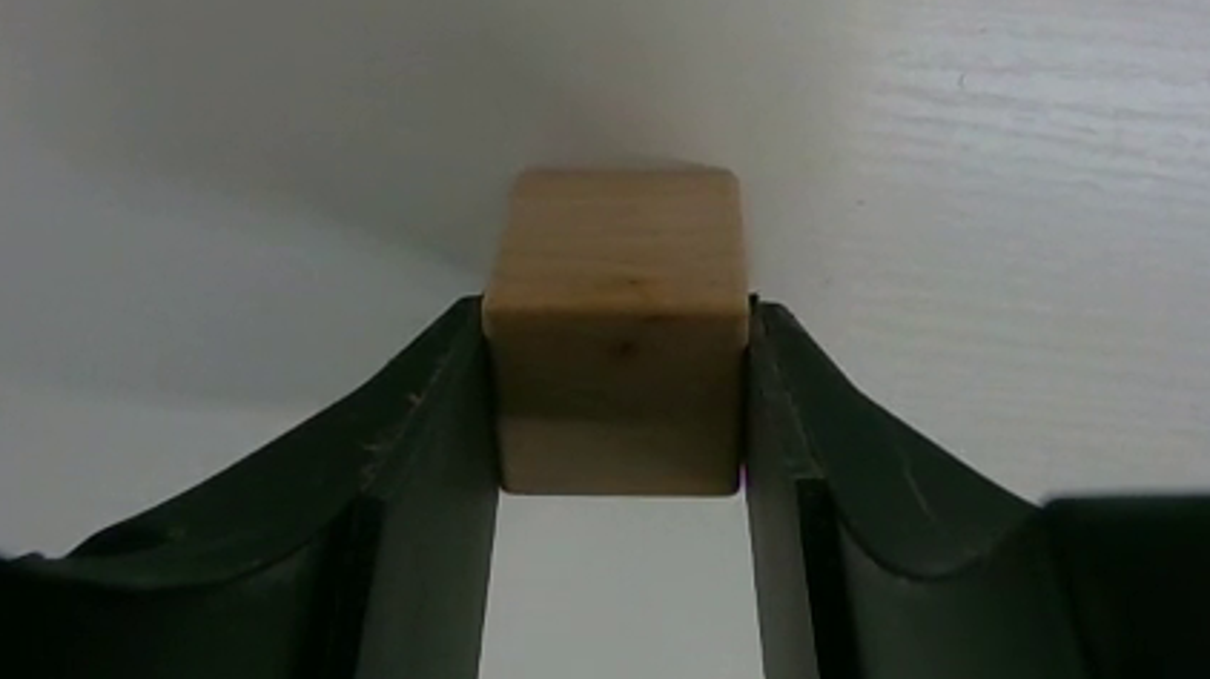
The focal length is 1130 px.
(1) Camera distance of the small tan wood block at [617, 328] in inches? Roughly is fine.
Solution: 5 inches
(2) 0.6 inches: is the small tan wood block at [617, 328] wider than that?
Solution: Yep
